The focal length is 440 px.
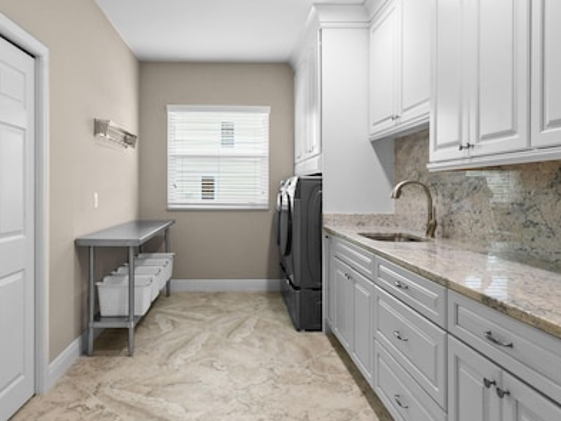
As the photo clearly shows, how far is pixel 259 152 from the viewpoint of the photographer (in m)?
5.21

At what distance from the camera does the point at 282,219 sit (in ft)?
13.7

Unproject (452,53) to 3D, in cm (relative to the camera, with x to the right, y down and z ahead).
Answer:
(84, -77, 228)

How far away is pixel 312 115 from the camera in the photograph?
4.09 metres

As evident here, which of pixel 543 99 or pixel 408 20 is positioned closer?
pixel 543 99

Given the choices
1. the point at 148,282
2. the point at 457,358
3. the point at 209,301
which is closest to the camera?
the point at 457,358

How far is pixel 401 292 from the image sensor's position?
2.02 m

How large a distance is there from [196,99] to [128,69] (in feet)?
2.94

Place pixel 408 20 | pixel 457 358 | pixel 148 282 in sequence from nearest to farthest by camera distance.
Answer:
pixel 457 358, pixel 408 20, pixel 148 282

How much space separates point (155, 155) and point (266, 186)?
1368 millimetres

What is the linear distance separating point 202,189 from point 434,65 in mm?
3254

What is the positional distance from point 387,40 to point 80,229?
2.59 meters

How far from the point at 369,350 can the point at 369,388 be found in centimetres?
33

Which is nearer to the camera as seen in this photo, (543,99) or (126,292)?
(543,99)

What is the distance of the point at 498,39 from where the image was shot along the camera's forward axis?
6.18 ft

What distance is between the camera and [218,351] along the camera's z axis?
3.17 meters

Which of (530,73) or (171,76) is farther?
(171,76)

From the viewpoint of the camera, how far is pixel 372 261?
2.44m

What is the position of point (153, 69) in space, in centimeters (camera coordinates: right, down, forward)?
(-149, -164, 502)

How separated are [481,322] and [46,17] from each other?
2688 mm

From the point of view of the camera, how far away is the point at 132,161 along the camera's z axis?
464cm

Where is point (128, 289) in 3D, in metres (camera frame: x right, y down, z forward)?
(-1.12, 0.58, 3.09)

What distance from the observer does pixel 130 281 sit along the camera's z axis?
2980mm
